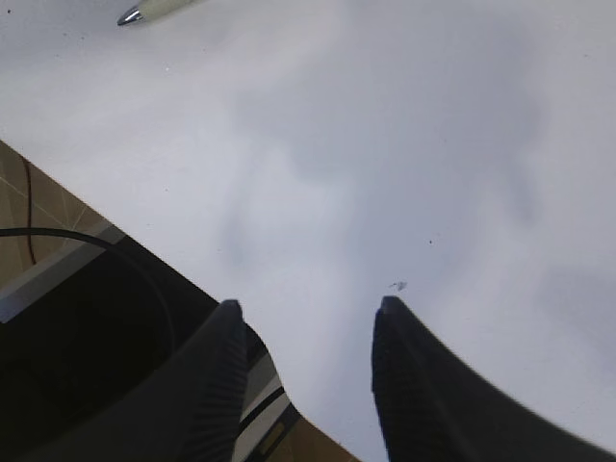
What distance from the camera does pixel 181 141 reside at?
27.9 cm

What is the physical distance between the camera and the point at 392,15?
0.256 m

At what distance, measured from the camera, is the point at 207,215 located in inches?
11.01

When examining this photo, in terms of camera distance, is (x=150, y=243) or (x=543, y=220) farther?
(x=150, y=243)

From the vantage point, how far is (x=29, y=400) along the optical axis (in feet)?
1.437

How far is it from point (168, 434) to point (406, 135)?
0.219m

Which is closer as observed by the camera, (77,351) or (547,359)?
(547,359)

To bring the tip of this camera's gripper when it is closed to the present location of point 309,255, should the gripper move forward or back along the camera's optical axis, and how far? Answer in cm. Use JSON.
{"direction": "forward", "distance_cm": 15.1}

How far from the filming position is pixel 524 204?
251mm

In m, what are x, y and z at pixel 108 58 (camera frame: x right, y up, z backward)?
(-0.120, 0.092, -0.283)

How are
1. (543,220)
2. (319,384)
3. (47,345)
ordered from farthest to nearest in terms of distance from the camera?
1. (47,345)
2. (319,384)
3. (543,220)

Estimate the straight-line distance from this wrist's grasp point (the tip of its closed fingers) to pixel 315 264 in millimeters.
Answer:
150

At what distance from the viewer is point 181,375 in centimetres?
8.2

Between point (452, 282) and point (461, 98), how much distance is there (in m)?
0.099

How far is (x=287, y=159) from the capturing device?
0.886 feet

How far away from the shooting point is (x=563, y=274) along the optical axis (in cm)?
25.0

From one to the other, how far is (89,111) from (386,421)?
0.258 m

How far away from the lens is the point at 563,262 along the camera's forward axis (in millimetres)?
249

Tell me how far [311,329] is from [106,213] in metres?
0.142

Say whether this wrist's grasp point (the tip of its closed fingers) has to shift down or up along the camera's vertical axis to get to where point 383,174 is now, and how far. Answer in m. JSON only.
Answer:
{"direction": "up", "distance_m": 0.046}

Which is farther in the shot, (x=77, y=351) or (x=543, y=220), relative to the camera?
(x=77, y=351)

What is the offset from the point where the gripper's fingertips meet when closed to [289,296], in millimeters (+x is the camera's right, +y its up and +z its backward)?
(-11, -24, -154)

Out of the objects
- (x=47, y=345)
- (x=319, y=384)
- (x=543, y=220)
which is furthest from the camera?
(x=47, y=345)

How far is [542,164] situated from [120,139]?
238 mm

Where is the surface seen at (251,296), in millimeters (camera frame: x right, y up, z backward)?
(-34, -50, -278)

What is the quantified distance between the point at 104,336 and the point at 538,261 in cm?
44.3

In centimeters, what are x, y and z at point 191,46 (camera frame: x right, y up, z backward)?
(-6.9, 9.6, -27.5)
